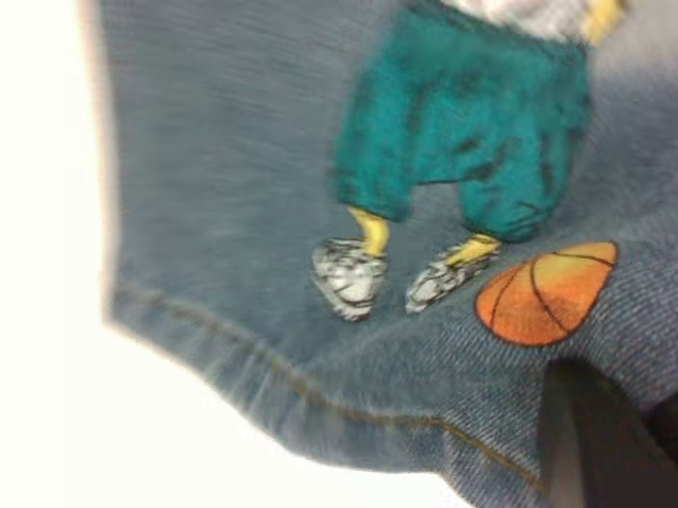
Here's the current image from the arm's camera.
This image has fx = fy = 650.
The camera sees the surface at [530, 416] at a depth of 12cm.
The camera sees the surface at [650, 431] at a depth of 10cm.
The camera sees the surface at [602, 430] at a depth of 10cm.
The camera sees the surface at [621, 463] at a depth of 9cm.
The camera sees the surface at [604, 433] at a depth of 10cm.
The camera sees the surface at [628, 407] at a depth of 11cm.
